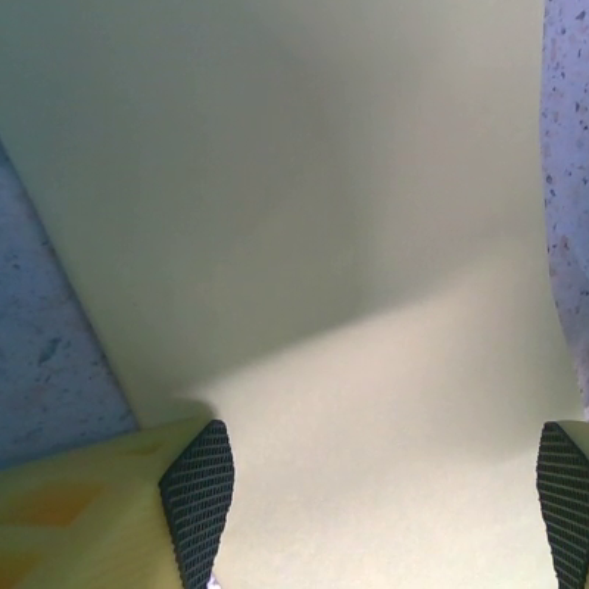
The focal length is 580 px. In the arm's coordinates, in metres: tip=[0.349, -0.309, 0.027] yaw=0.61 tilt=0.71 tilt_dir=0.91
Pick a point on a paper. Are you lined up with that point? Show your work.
Paper: at (317, 177)
Spot straight below the gripper: (324, 401)
Gap right in the picture ≈ 0.000 m
Gap up in the picture ≈ 0.042 m
Picture right, in the arm's axes = (cos(yaw), sin(yaw)) = (cos(0.61), sin(0.61)) = (0.820, 0.573)
Picture up, in the arm's axes = (-sin(yaw), cos(yaw)) = (-0.573, 0.820)
Move = gap right × picture right + gap up × picture up = 0.000 × (0.820, 0.573) + 0.042 × (-0.573, 0.820) = (-0.024, 0.034) m
Target = tip + move = (0.349, -0.309) + (-0.024, 0.034) = (0.325, -0.275) m
Distance to move = √((-0.024)² + 0.034²) = 0.042 m
Lined up (within 0.02 m)? 0.042 ≥ 0.02, so no
